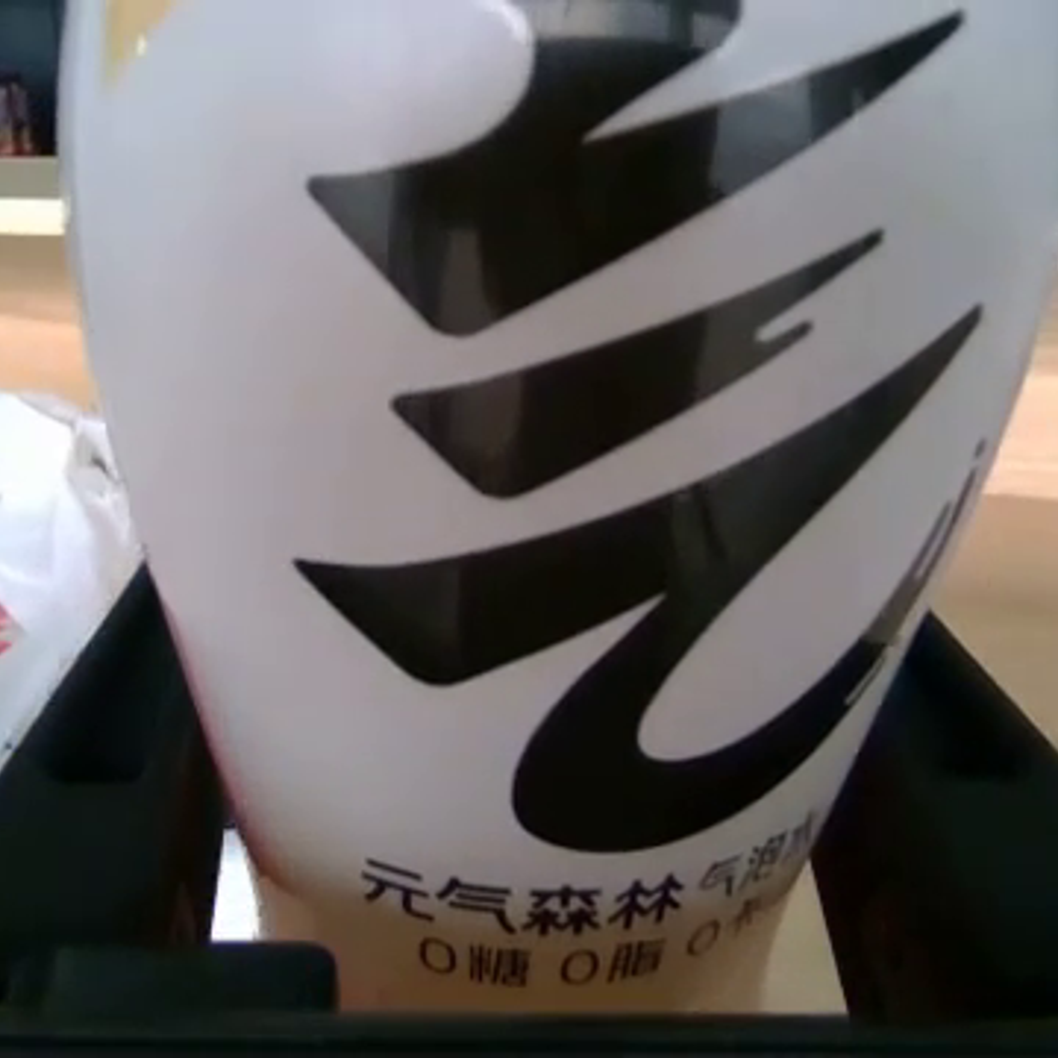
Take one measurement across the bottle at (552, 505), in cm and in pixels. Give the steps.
Physical size ≈ 5.9 cm
Opposite edges: (133, 505), (968, 505)
Apparent size = 968 − 133 = 835 px
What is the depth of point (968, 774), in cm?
8.3
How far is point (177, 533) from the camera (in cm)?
6.9
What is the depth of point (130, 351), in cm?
6.3
